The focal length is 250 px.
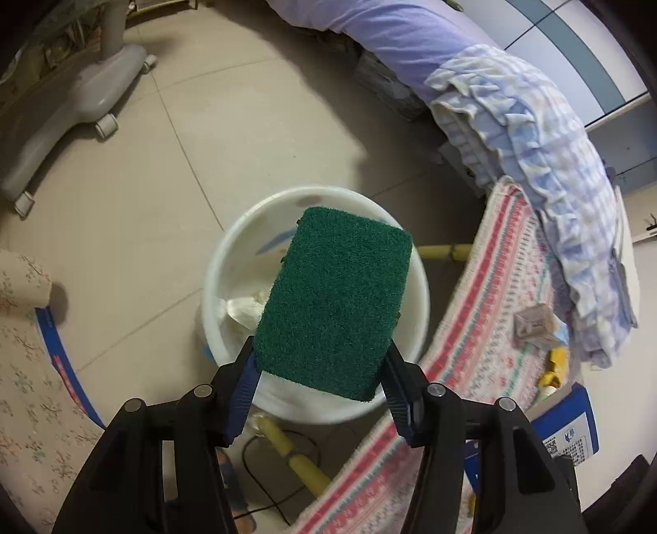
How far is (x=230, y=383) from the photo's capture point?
0.077 metres

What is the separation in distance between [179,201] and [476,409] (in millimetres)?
544

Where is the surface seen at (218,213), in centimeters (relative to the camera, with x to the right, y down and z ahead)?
(-20.5, -12.6, 46.5)

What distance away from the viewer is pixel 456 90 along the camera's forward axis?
298 mm

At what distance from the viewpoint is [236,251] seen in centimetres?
17.3

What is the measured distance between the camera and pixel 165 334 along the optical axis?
393 mm

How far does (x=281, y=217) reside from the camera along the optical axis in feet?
0.643

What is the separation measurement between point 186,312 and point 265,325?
15.27 inches

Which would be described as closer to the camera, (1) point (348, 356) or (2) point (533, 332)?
(1) point (348, 356)

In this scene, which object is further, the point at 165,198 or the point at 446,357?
the point at 165,198

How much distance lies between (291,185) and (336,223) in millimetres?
456

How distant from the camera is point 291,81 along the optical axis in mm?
590

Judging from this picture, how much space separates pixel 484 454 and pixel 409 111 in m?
0.906

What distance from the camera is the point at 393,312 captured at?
0.334ft

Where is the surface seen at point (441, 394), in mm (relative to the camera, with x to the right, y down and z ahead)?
(39, 38, 69)

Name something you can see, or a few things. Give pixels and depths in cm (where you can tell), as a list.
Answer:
- bin (239,275)
- grey wheeled stand (74,103)
- blue box (569,427)
- tiled floor (144,185): 41.4 cm
- sponge (335,306): 10.3 cm

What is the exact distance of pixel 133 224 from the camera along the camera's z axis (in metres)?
0.397

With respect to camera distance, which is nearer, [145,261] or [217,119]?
[145,261]
